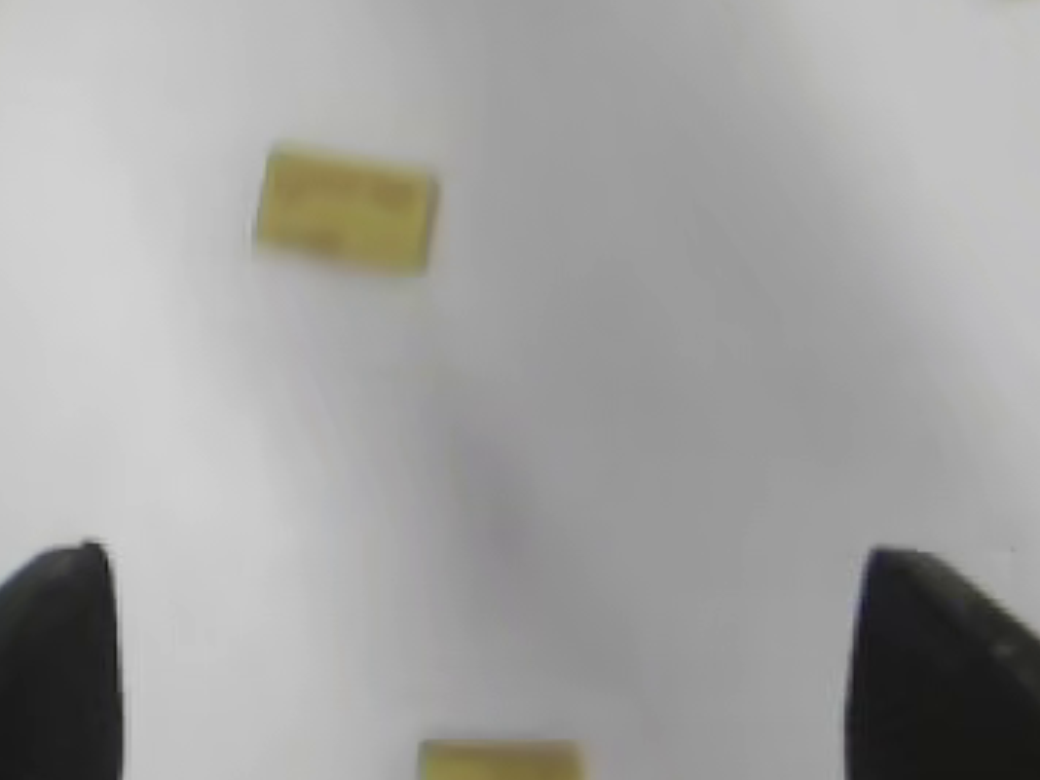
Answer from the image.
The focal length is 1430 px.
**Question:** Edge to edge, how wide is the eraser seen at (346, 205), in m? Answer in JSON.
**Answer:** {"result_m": 0.021}

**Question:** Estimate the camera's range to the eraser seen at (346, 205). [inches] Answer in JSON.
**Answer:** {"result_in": 10.6}

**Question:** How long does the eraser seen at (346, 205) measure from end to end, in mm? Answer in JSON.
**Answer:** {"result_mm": 33}

